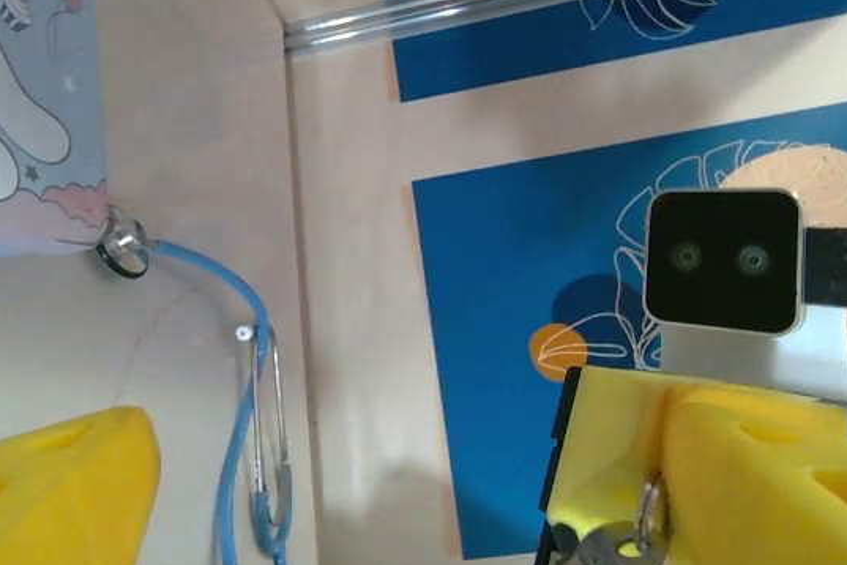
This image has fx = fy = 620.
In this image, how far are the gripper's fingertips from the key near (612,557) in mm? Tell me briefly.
Approximately 52 millimetres.
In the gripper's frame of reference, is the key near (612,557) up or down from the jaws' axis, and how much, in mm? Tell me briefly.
Go 36 millimetres down.
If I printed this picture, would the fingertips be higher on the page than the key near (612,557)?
Yes.
